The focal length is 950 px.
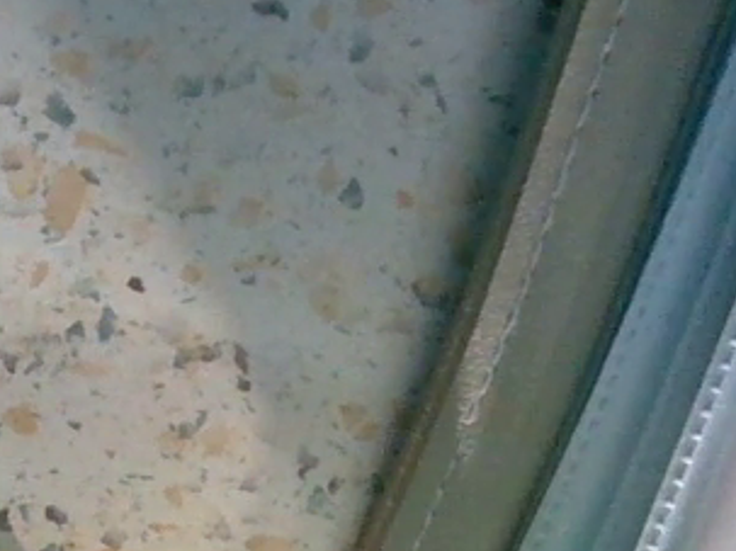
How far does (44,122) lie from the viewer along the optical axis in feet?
0.246

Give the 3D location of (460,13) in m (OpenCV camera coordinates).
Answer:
(0.007, -0.022, 0.082)

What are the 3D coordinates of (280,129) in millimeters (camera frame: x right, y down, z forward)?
(-7, -12, 80)

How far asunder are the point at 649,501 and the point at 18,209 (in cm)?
6.3

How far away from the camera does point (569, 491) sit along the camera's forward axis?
0.089m

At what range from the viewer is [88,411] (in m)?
0.081

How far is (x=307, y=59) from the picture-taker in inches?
3.12

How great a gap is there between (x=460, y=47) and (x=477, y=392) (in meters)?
0.031

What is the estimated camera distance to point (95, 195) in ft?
0.253

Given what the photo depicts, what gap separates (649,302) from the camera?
0.087 metres

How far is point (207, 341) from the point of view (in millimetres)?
82

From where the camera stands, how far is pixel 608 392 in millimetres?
89

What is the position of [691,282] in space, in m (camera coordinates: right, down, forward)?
(0.028, 0.001, 0.088)

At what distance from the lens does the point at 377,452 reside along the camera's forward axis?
8.8 centimetres

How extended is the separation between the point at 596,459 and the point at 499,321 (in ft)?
0.051

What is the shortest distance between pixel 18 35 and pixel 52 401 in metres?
0.031

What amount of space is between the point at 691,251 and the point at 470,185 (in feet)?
0.066
